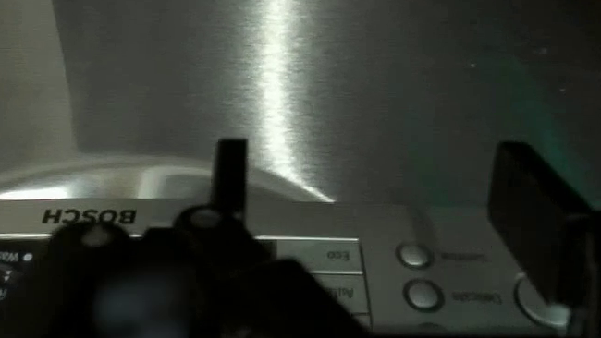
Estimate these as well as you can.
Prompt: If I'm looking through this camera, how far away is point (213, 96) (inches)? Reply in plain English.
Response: The distance from the camera to point (213, 96) is 13.8 inches.

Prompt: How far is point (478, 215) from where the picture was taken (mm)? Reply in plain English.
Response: Seen from the camera, point (478, 215) lies at a depth of 258 millimetres.

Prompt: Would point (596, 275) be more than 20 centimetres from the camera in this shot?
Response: No.

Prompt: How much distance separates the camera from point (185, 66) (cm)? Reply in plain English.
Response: The camera is separated from point (185, 66) by 37.4 centimetres.

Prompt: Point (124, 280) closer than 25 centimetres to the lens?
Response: Yes.

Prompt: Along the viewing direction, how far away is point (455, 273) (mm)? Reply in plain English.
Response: The depth of point (455, 273) is 238 millimetres.

